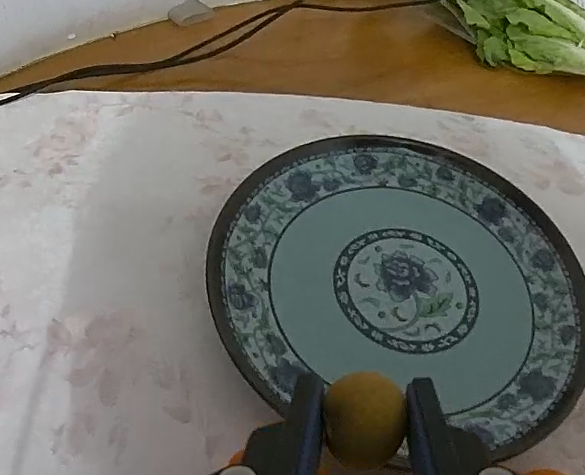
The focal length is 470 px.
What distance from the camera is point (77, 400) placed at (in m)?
0.159

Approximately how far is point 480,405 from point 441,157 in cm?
13.8

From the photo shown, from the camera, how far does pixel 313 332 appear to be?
0.600 ft

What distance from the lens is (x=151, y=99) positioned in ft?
0.982

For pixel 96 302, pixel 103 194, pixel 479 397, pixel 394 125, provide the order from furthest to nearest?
1. pixel 394 125
2. pixel 103 194
3. pixel 96 302
4. pixel 479 397

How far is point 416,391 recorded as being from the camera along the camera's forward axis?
0.345ft

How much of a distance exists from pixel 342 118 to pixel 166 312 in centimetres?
17.7

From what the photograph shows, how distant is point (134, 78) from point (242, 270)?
20.7 centimetres

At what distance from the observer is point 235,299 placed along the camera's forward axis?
0.181m

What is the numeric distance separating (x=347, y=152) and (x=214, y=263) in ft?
0.329

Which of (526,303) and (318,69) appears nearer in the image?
(526,303)

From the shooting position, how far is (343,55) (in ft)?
1.191

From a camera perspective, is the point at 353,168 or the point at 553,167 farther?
the point at 553,167

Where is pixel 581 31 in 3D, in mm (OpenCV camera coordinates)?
(282, -217, 374)

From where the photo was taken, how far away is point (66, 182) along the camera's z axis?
0.237 m

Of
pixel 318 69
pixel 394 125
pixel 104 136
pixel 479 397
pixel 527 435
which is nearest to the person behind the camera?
pixel 527 435

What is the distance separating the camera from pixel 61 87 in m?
0.306

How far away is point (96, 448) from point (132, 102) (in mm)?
224

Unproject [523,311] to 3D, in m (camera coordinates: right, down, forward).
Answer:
(0.106, 0.034, 0.196)

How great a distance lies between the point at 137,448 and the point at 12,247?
0.122 metres

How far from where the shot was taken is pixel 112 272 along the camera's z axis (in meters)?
0.200

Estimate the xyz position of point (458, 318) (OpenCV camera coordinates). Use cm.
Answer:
(7.2, 3.5, 19.2)

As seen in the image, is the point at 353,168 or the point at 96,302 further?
the point at 353,168
